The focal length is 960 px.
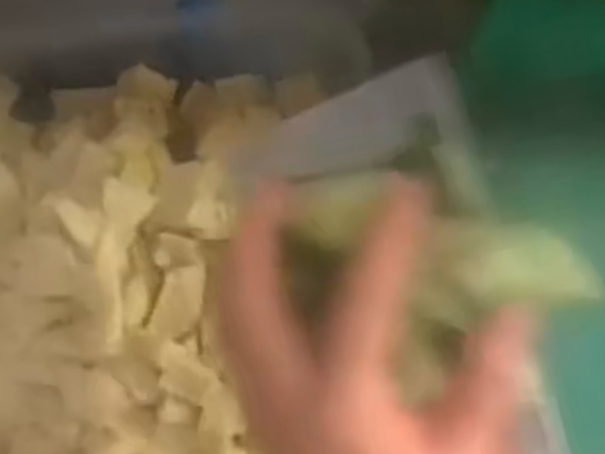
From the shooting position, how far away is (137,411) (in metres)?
0.484

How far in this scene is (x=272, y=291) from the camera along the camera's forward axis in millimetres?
352

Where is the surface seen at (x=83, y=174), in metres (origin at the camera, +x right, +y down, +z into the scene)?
(-0.113, -0.026, 0.506)

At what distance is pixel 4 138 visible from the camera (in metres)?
0.551

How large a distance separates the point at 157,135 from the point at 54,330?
12.3cm

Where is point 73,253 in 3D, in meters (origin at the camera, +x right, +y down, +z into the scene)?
(-0.112, 0.013, 0.481)

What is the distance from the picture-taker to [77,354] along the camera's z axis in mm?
474

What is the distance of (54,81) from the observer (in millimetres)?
566

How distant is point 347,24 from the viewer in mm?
519

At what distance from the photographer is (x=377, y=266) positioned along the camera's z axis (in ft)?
1.107

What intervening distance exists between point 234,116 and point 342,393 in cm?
23.7

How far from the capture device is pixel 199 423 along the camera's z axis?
0.465 metres

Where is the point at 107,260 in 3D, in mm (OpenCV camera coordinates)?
(-95, 17, 474)

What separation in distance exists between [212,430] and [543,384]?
18.7 centimetres

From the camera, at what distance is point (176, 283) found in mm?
487

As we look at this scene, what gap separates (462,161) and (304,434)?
0.379ft

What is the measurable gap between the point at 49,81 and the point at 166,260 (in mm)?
144
